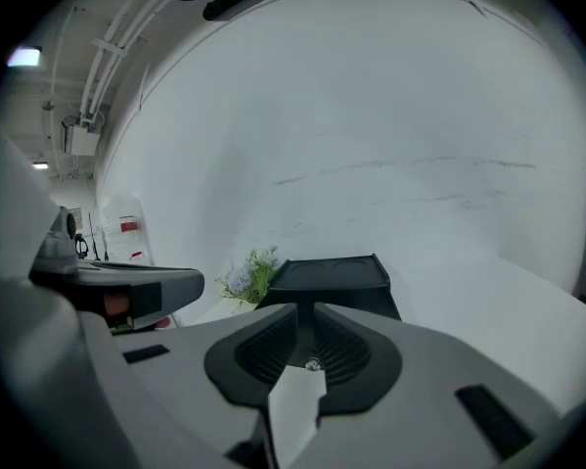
**Question:** Could you estimate how far the surface at (x=225, y=134) is from the camera? (Unit: millimetres)
**Answer:** 438

**Question:** What depth does the camera see the surface at (x=247, y=268) at? (Unit: millimetres)
**Answer:** 341

**Question:** Determine whether the surface at (x=256, y=264) is positioned farther from the camera than the surface at (x=342, y=291). (Y/N)
**Answer:** Y

